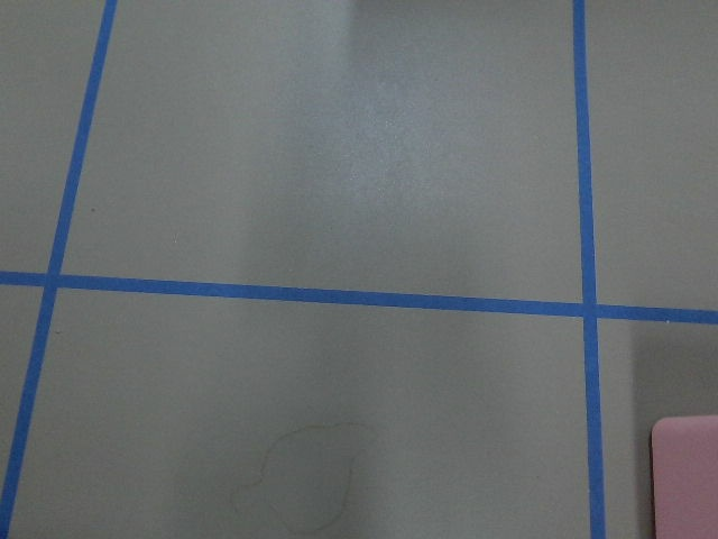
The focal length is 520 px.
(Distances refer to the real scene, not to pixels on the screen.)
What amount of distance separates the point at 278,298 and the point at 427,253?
117mm

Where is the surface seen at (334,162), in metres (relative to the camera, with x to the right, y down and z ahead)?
(-0.020, -0.083, 0.410)

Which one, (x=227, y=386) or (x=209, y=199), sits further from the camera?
(x=209, y=199)

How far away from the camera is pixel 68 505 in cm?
35.4

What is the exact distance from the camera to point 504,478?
0.355 metres

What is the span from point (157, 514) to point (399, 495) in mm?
165

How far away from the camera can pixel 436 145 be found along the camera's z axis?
413mm

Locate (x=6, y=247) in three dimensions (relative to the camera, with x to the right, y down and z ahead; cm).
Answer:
(-27.2, -1.6, 39.7)

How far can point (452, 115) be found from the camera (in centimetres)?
41.8

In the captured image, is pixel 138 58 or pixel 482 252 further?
pixel 138 58

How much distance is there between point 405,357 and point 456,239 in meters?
0.097

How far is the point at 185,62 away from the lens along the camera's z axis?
17.00 inches

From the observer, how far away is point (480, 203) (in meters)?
0.401

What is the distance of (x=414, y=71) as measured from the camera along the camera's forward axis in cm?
42.8

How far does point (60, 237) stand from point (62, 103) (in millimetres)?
115

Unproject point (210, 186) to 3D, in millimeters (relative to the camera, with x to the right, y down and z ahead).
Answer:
(-118, -63, 406)

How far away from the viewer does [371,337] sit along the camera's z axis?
0.379m

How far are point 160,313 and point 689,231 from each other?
1.321 feet

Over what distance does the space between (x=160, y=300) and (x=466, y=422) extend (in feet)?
0.785

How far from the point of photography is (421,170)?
408mm

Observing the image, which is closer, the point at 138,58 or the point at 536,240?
the point at 536,240
